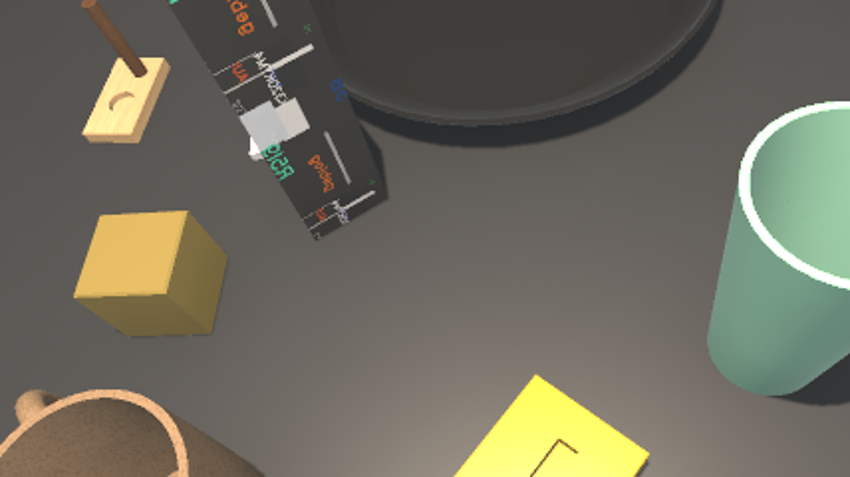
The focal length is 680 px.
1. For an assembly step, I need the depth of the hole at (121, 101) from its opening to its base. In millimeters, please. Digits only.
4
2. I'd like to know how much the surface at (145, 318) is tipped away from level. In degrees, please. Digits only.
90
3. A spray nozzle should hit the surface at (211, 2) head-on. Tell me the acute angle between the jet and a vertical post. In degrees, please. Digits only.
90
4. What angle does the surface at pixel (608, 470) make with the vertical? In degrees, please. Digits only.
90
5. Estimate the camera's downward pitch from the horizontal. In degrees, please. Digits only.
55
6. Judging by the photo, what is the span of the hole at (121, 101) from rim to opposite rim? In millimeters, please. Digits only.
16
